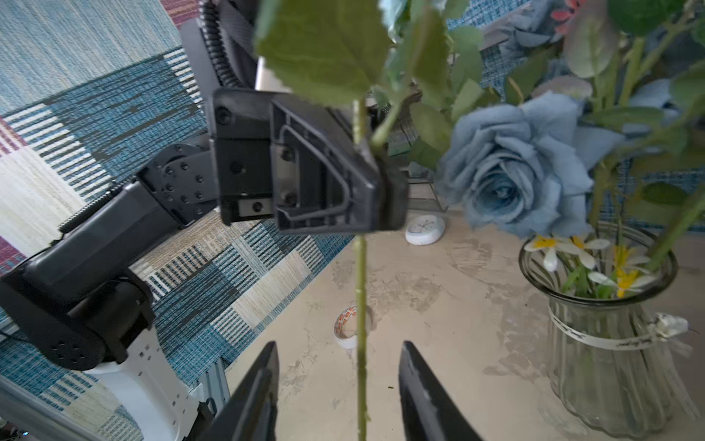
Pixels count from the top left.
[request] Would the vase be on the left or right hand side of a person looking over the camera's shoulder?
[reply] right
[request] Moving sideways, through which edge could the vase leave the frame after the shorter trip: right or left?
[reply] right
